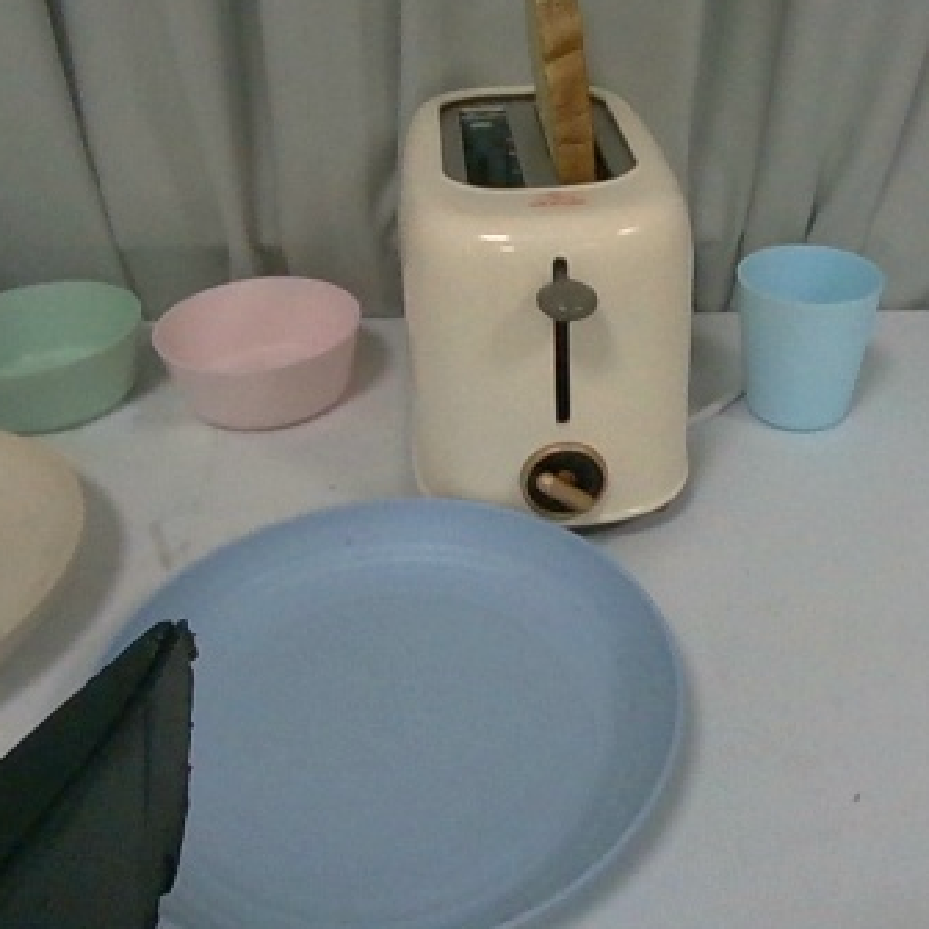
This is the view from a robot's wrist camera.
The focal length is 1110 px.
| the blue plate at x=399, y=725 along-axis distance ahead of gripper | 8.8 inches |
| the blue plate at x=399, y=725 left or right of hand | Left |
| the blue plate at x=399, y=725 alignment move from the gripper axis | 2.0 inches left, 10.1 inches down |
